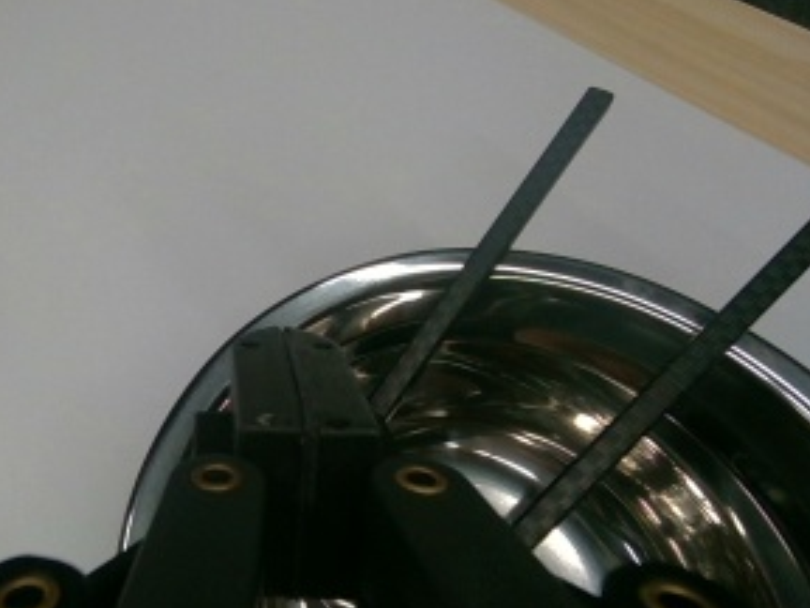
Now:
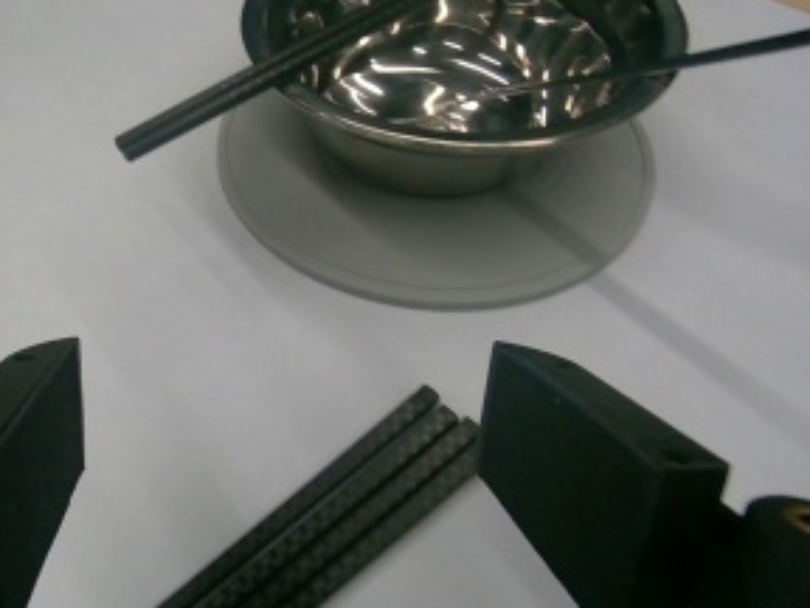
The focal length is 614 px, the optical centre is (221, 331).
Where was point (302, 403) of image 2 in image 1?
out of view
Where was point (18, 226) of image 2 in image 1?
out of view
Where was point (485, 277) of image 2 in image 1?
out of view
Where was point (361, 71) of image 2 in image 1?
hidden
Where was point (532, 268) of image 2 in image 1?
out of view
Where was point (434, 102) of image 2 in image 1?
hidden
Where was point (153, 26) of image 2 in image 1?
[49, 310]
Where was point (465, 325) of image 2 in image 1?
out of view
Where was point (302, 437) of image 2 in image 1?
out of view
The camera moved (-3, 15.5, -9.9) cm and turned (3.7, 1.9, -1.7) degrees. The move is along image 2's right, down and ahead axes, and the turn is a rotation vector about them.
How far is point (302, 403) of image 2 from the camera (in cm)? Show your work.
Match in image 1: out of view, so can't triangulate
Depth ≈ 18.2 cm
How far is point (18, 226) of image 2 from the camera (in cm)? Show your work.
Match in image 1: out of view, so can't triangulate
Depth ≈ 23.1 cm
